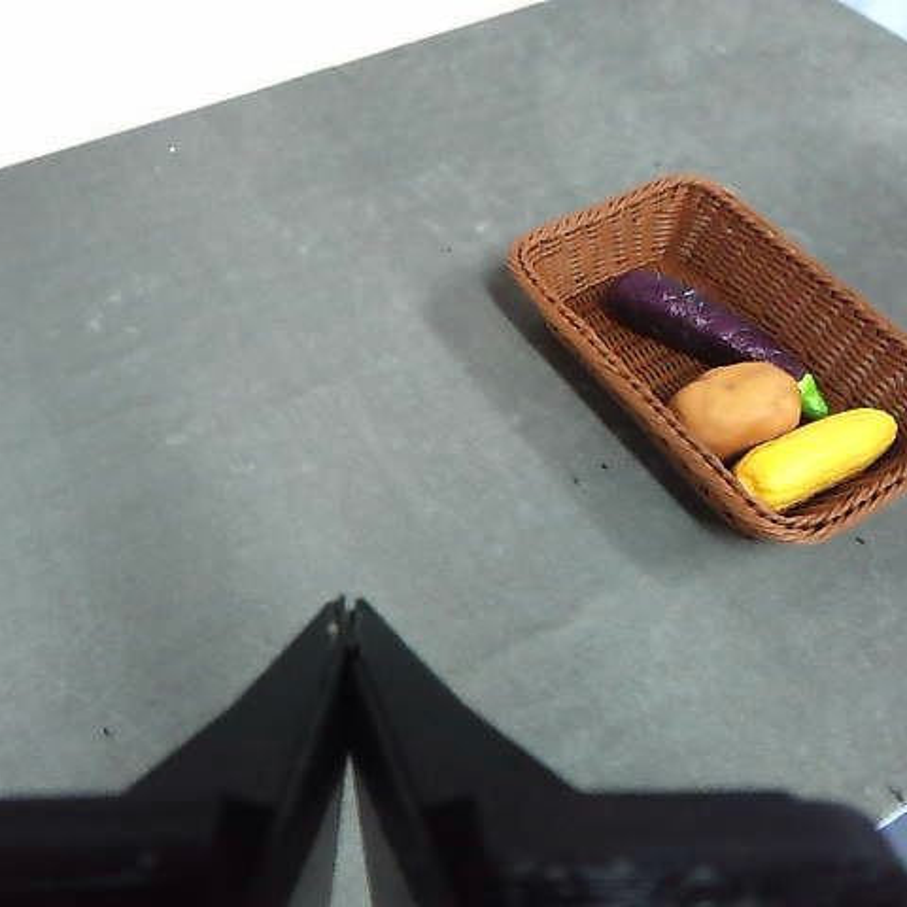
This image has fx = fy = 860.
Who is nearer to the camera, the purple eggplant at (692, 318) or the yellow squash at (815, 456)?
That would be the yellow squash.
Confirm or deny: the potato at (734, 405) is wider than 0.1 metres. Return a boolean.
false
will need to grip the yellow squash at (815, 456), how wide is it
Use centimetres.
Somewhere near 4.1 centimetres.
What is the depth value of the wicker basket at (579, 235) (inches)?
It's roughly 25.1 inches from the lens.
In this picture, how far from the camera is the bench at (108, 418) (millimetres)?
It's roughly 615 millimetres from the lens.
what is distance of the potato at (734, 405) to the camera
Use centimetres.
The camera is 54.7 centimetres from the potato at (734, 405).
